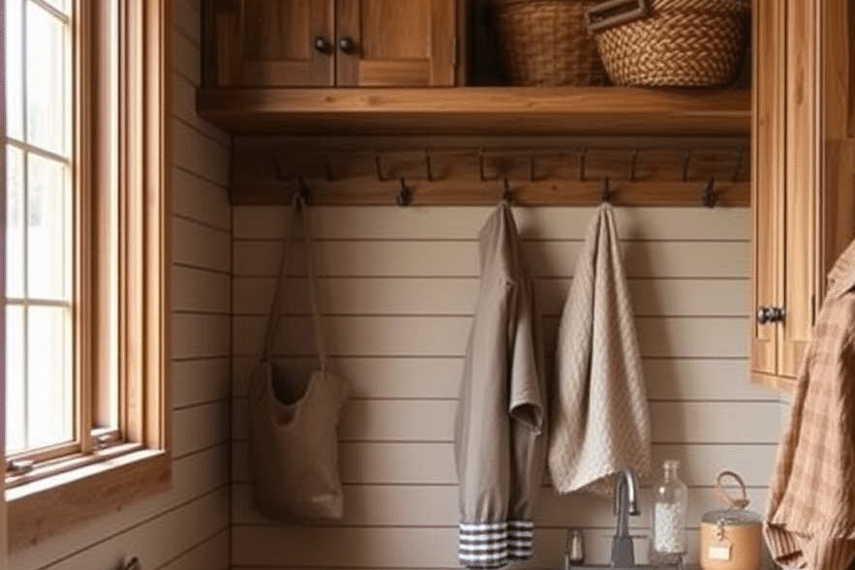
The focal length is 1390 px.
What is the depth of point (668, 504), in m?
3.092
